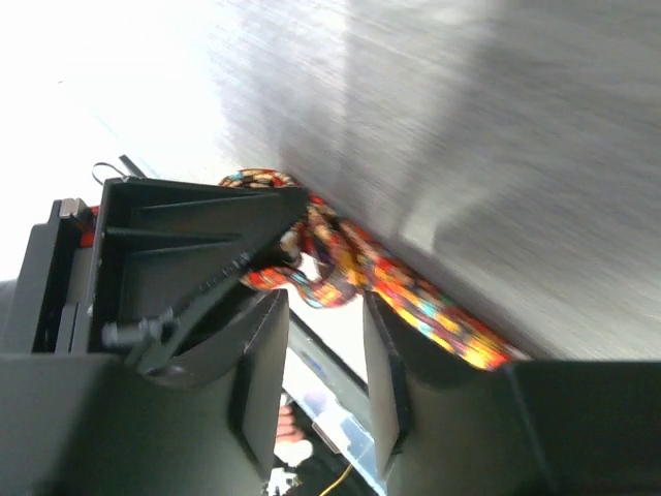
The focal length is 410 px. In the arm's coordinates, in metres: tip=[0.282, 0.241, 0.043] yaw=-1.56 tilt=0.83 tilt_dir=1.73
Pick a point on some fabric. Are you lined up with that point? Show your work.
Fabric: pixel (354, 264)
Going straight down, the gripper lands at: (356, 270)
Error right in the picture ≈ -0.003 m
Error up in the picture ≈ 0.000 m
Picture right, in the arm's axes = (cos(yaw), sin(yaw)) = (cos(-1.56), sin(-1.56)) = (0.011, -1.000)
Picture up, in the arm's axes = (-sin(yaw), cos(yaw)) = (1.000, 0.011)
Move = error right · picture right + error up · picture up = -0.003 · (0.011, -1.000) + 0.000 · (1.000, 0.011) = (0.000, 0.003) m
Target = tip + move = (0.282, 0.241) + (0.000, 0.003) = (0.282, 0.244) m
Distance to move = √(0.000² + 0.003²) = 0.003 m
Lined up (within 0.02 m)? 0.003 < 0.02, so yes
